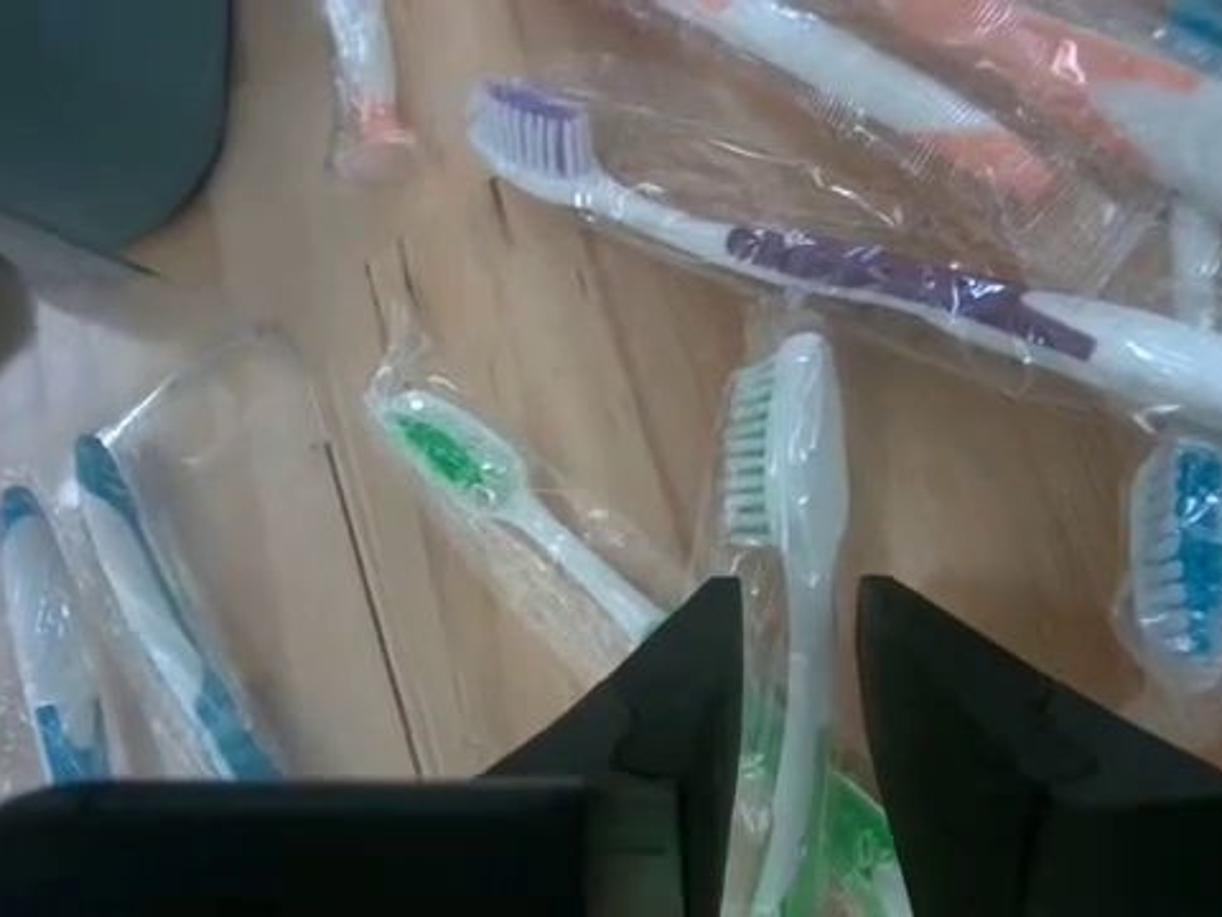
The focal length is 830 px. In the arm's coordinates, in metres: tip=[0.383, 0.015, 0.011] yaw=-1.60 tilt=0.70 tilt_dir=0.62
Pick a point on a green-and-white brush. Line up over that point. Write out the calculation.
Green-and-white brush: pixel (782, 546)
Where the gripper would land: (841, 611)
Offset right in the picture: about -0.008 m
Offset up in the picture: about 0.010 m
Picture right, in the arm's axes = (cos(yaw), sin(yaw)) = (cos(-1.60), sin(-1.60)) = (-0.029, -1.000)
Picture up, in the arm's axes = (-sin(yaw), cos(yaw)) = (1.000, -0.029)
Move = offset right * picture right + offset up * picture up = -0.008 * (-0.029, -1.000) + 0.010 * (1.000, -0.029) = (0.010, 0.008) m
Goal = tip + move = (0.383, 0.015) + (0.010, 0.008) = (0.393, 0.023) m
Length of the move = sqrt(0.010^2 + 0.008^2) = 0.013 m
Already lined up (within 0.02 m)? 0.013 < 0.02, so yes
